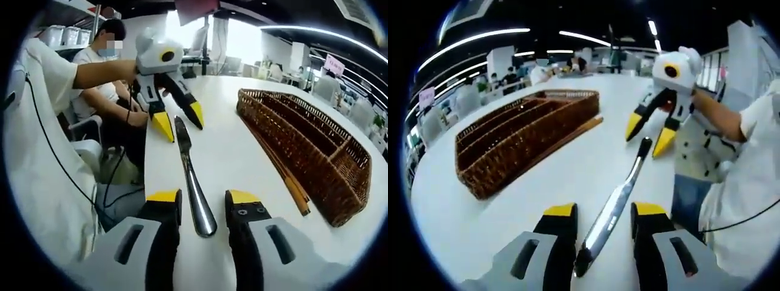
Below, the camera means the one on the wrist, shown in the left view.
Input: Say the depth of the knife at (193, 182).
A) 14 centimeters
B) 27 centimeters
Output: A
Input: I want to know how far pixel (167, 140) is from pixel (167, 156).
A) 7 centimeters
B) 1 centimeter
C) 3 centimeters
D) 2 centimeters
Output: C
Input: How far does the camera sit from the brown wicker cutlery basket at (284, 142)?
A) 17 centimeters
B) 32 centimeters
C) 9 centimeters
Output: A
Input: Please give distance of the brown wicker cutlery basket at (284, 142) from pixel (115, 205).
A) 24 centimeters
B) 42 centimeters
C) 14 centimeters
Output: B
Input: What's the depth of pixel (167, 156) in this frame?
A) 10 centimeters
B) 17 centimeters
Output: B
Input: Along the viewing direction, how far away is the thin wooden strip at (284, 175)?
A) 14 centimeters
B) 31 centimeters
C) 10 centimeters
D) 21 centimeters
Output: A
Input: Find the distance between the seated person at (109, 107) and the camera.
A) 54 centimeters
B) 25 centimeters
C) 116 centimeters
Output: A
